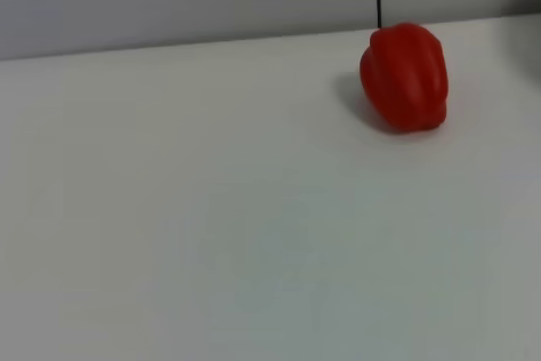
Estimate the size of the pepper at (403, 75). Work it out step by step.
Real span ≈ 8.4 cm
Edge pixels: (395, 25), (412, 130)
Span in the image = √((412 - 395)² + (130 - 25)²) = 106 px
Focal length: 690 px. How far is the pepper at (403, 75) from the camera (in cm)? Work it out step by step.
Depth = focal length × real span / span in the image = 690 × 8.4 / 106 = 54.7 cm
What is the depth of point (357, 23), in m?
0.69
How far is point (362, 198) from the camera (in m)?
0.51
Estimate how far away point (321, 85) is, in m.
0.62
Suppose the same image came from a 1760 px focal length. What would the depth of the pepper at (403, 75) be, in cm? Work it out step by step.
Depth = focal length × real span / span in the image = 1760 × 8.4 / 106 = 139.5 cm
